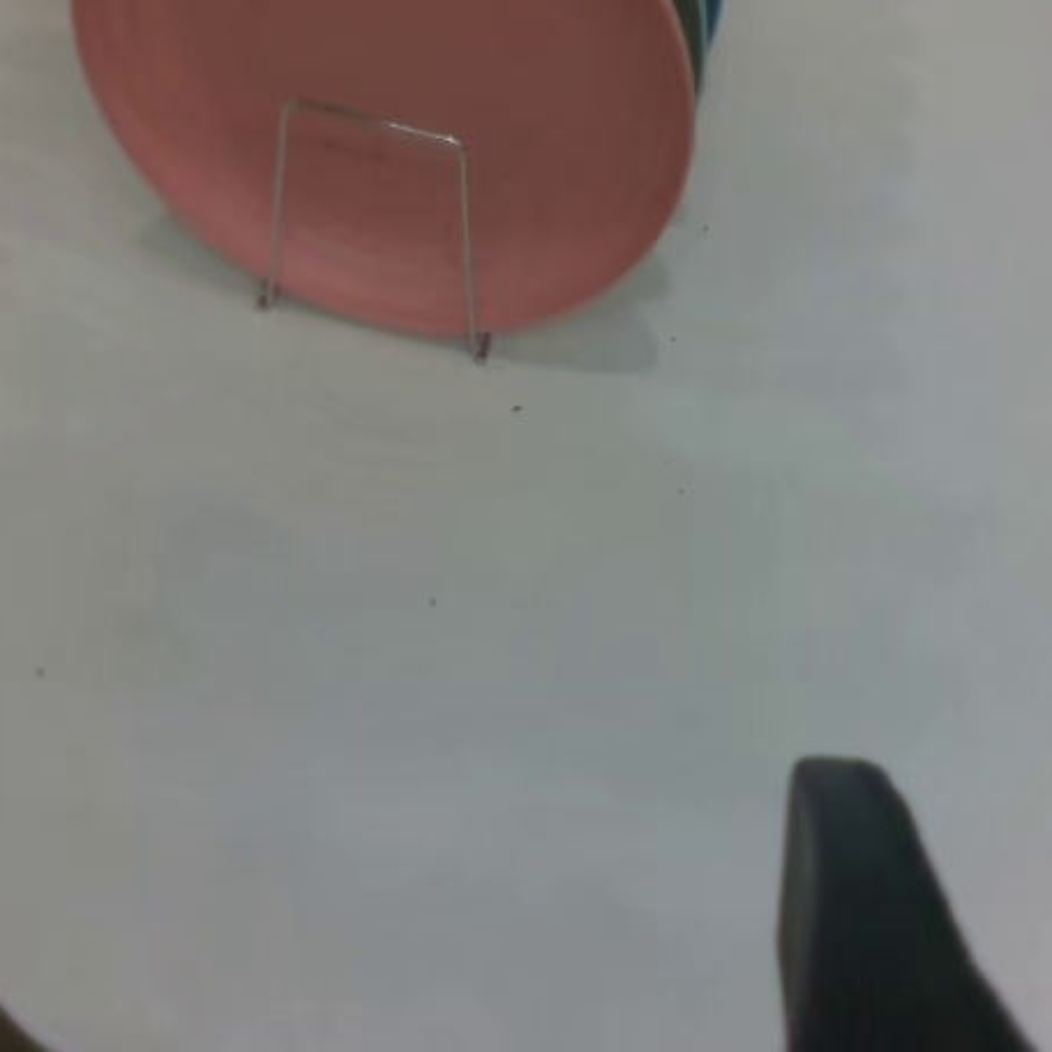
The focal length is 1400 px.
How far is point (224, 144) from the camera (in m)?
0.516
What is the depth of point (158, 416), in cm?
50.0
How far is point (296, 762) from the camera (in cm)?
44.0
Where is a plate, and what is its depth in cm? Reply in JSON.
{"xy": [395, 38], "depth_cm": 48.6}
